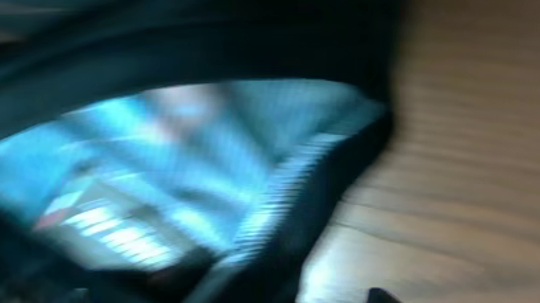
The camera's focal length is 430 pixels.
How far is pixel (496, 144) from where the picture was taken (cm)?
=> Roughly 16.5 cm from the viewpoint.
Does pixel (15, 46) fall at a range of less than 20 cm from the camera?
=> Yes
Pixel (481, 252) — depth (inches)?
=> Looks like 7.1 in.
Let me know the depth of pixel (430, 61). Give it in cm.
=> 15.8 cm from the camera.
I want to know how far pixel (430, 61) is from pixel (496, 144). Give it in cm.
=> Estimated: 4.0 cm.
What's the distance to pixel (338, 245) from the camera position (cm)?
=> Depth: 18.5 cm.
